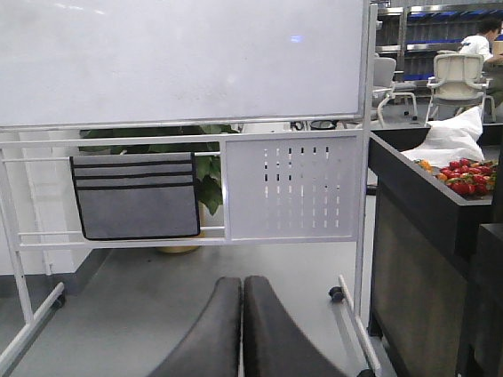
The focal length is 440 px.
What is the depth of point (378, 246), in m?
1.453
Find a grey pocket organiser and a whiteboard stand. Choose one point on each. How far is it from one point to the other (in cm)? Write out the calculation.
Grey pocket organiser: pixel (132, 196), depth ≈ 143.1 cm
Whiteboard stand: pixel (297, 182), depth ≈ 141.8 cm
Difference in the image plane ≈ 53.5 cm
Depth difference = 143.1 - 141.8 = 1.3 cm
Straight-line distance = sqrt(difference in the image plane^2 + depth difference^2) = sqrt(53.5^2 + 1.3^2) = 53.5 cm
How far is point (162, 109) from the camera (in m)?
1.353
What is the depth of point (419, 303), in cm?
111.3
